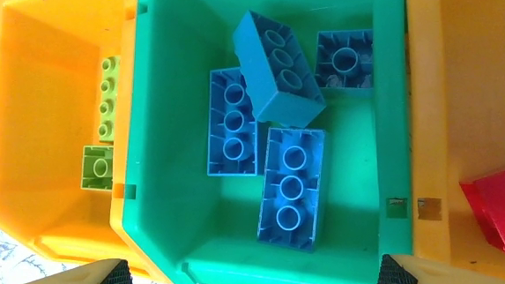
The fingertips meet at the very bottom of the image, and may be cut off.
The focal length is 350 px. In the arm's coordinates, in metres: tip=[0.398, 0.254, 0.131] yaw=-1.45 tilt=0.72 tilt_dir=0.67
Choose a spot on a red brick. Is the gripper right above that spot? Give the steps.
Red brick: at (500, 205)
Where the gripper would land: (335, 232)
Gap right in the picture ≈ 0.072 m
Gap up in the picture ≈ 0.014 m
Picture right, in the arm's axes = (cos(yaw), sin(yaw)) = (cos(-1.45), sin(-1.45)) = (0.121, -0.993)
Picture up, in the arm's axes = (-sin(yaw), cos(yaw)) = (0.993, 0.121)
Move = gap right * picture right + gap up * picture up = 0.072 * (0.121, -0.993) + 0.014 * (0.993, 0.121) = (0.023, -0.070) m
Goal = tip + move = (0.398, 0.254) + (0.023, -0.070) = (0.421, 0.184) m
Distance to move = sqrt(0.023^2 + (-0.070)^2) = 0.074 m
Lined up (within 0.02 m)? 0.074 >= 0.02, so no
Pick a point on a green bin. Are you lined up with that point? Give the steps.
Green bin: at (354, 152)
Where the gripper would land: (335, 232)
Gap right in the picture ≈ 0.012 m
Gap up in the picture ≈ 0.044 m
Picture right, in the arm's axes = (cos(yaw), sin(yaw)) = (cos(-1.45), sin(-1.45)) = (0.121, -0.993)
Picture up, in the arm's axes = (-sin(yaw), cos(yaw)) = (0.993, 0.121)
Move = gap right * picture right + gap up * picture up = 0.012 * (0.121, -0.993) + 0.044 * (0.993, 0.121) = (0.045, -0.007) m
Goal = tip + move = (0.398, 0.254) + (0.045, -0.007) = (0.443, 0.247) m
Distance to move = sqrt(0.045^2 + (-0.007)^2) = 0.046 m
Lined up (within 0.02 m)? 0.046 >= 0.02, so no
